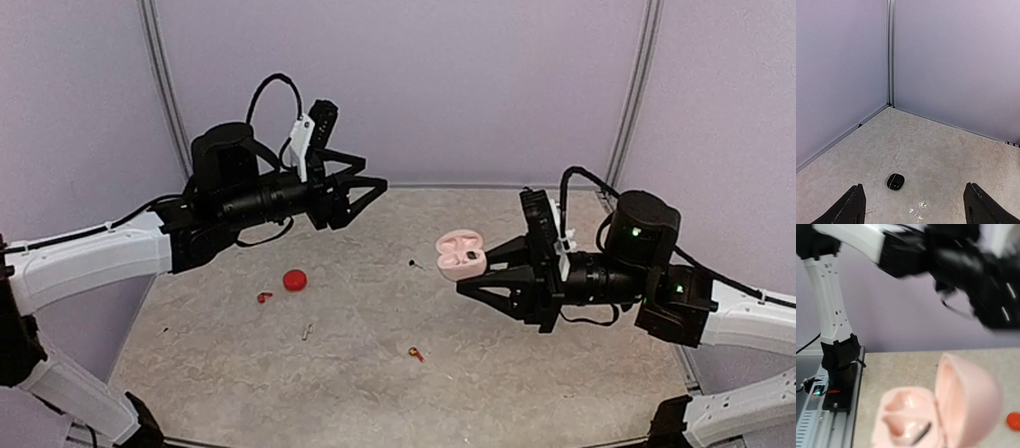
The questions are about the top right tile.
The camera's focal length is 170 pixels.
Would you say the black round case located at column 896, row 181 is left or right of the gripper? left
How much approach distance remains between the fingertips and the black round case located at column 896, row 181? 9.9 inches
